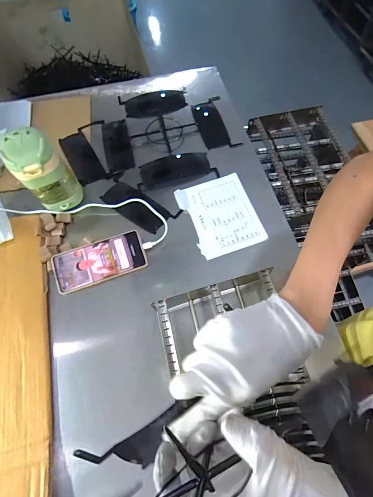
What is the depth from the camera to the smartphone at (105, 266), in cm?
53.5
